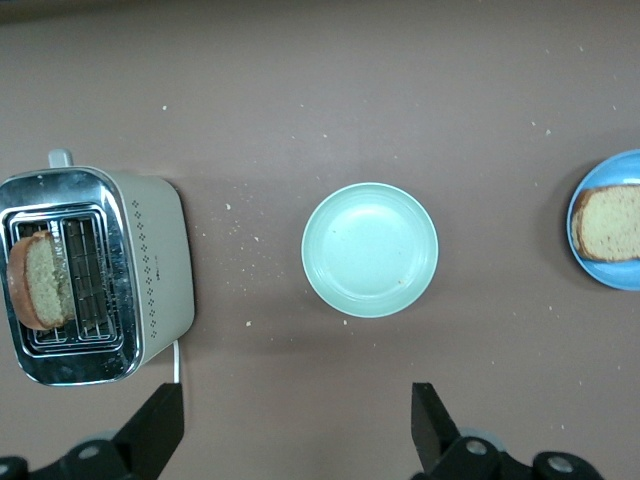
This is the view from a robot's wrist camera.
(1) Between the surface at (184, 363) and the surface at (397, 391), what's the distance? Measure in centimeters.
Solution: 34.3
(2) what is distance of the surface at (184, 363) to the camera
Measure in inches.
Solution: 24.5
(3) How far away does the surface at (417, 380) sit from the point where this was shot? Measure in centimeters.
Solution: 60.4
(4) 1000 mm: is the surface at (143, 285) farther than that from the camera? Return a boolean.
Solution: False
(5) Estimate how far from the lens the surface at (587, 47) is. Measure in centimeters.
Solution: 54.5
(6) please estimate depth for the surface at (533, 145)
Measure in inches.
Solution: 22.1
